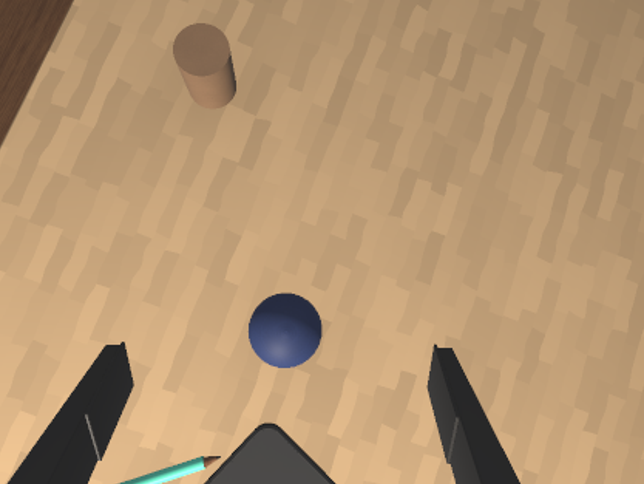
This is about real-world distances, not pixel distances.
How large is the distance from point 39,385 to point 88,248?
0.085 meters

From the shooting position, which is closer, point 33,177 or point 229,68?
point 229,68

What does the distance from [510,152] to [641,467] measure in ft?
0.718

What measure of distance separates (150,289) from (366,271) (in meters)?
0.136

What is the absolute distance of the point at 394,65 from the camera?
33.3 centimetres

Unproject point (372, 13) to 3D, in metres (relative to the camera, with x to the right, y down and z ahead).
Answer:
(0.035, -0.158, 0.336)

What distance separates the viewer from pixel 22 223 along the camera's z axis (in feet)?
0.986

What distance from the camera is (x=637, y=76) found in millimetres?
350

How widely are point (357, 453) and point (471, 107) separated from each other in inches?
9.36

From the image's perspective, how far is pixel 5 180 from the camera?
0.302m

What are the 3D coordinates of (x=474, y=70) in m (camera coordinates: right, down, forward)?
(0.106, -0.119, 0.339)

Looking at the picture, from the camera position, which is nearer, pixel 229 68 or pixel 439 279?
pixel 229 68

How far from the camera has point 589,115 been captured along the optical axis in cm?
34.3

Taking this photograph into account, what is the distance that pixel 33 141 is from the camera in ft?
1.003

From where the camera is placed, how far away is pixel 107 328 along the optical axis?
0.299m

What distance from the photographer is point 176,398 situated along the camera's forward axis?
11.79 inches
